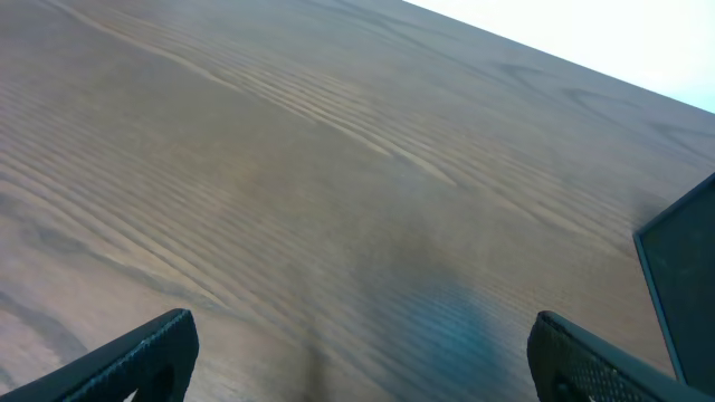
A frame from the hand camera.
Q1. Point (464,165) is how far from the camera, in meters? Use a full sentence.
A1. The estimated depth of point (464,165) from the camera is 0.336 meters.

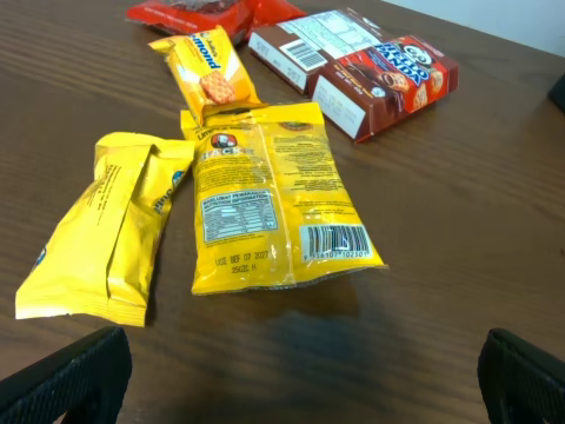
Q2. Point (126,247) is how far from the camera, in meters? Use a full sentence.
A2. The estimated depth of point (126,247) from the camera is 0.208 meters.

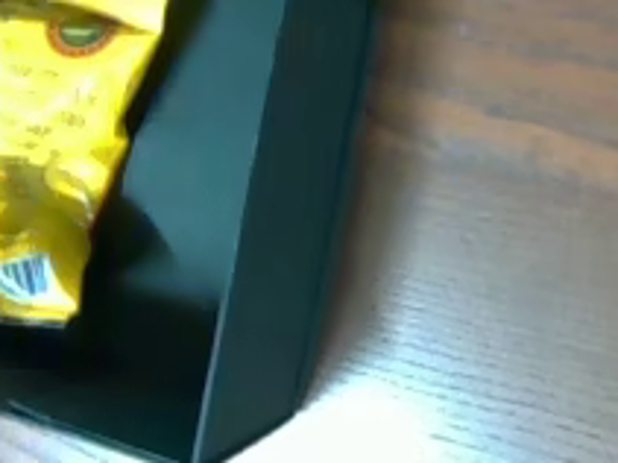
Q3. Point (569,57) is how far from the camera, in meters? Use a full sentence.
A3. The estimated depth of point (569,57) from the camera is 0.352 meters.

